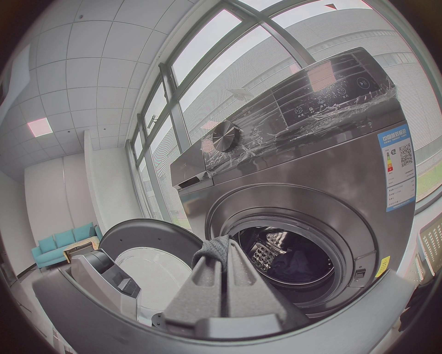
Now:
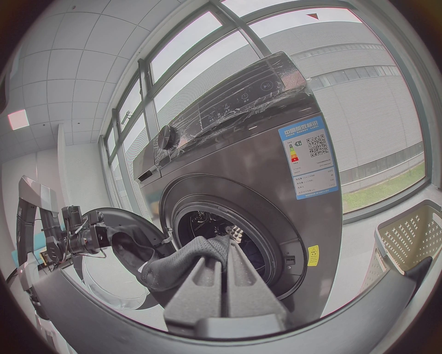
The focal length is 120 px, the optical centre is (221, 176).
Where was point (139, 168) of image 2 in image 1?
[181, 174]
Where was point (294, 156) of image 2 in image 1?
[389, 165]
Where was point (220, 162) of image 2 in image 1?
[309, 169]
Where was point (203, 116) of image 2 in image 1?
[285, 110]
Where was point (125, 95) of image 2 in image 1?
[149, 100]
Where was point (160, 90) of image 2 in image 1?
[185, 91]
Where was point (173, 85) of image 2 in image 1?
[198, 85]
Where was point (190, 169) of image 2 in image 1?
[263, 176]
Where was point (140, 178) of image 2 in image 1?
[181, 185]
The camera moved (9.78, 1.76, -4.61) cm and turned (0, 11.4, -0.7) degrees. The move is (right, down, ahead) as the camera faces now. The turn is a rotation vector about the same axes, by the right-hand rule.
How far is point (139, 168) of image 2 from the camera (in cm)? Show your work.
Same point in image 1: (181, 174)
Lens distortion: too large to triangulate
Estimated depth ≈ 37.5 cm
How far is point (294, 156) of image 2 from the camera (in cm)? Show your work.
Same point in image 1: (389, 165)
Lens distortion: too large to triangulate
Estimated depth ≈ 15.4 cm
